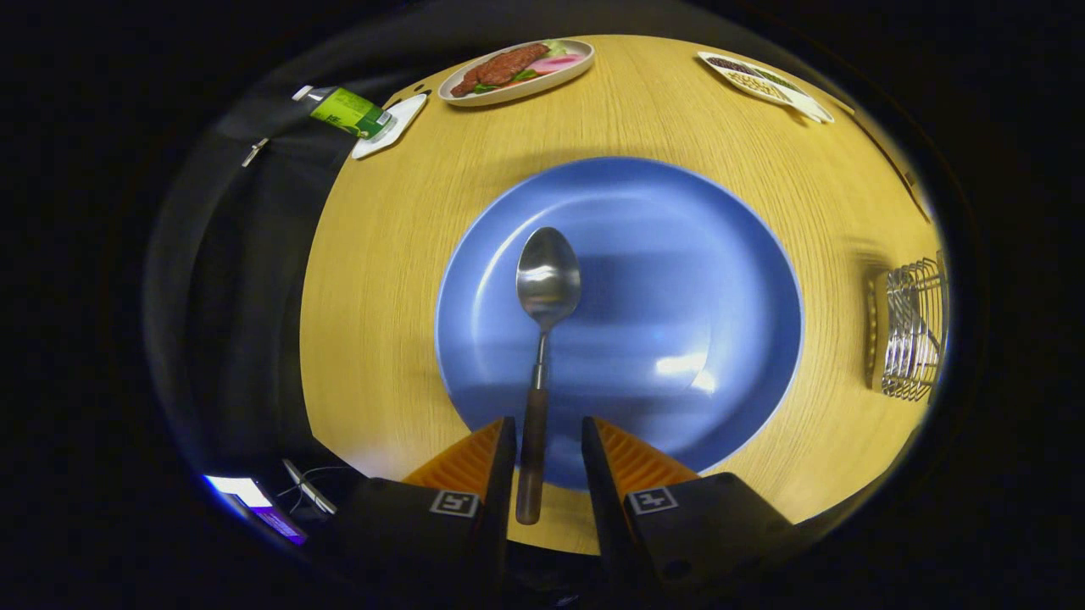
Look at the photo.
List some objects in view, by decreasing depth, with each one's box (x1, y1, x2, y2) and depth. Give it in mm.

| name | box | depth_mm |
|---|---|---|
| metal spoon | [516, 227, 581, 524] | 145 |
| blue plate | [435, 158, 803, 489] | 135 |

